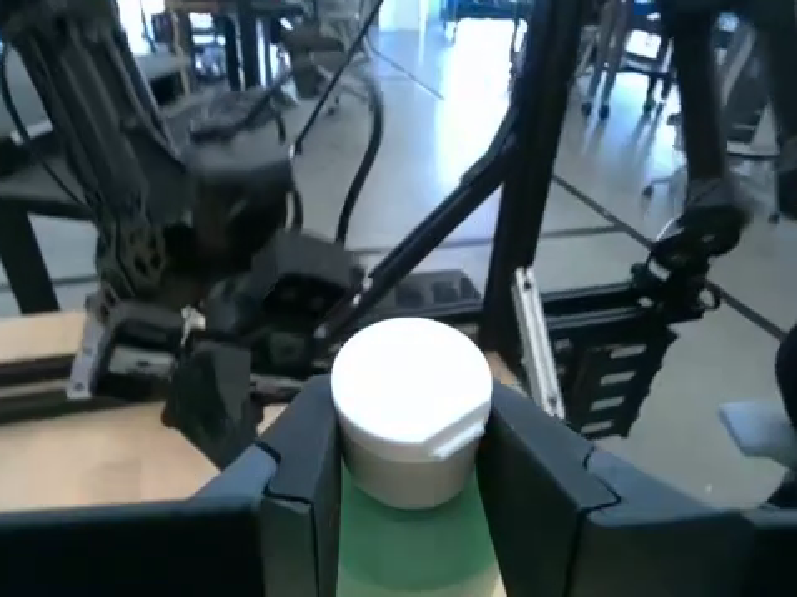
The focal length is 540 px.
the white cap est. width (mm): 27
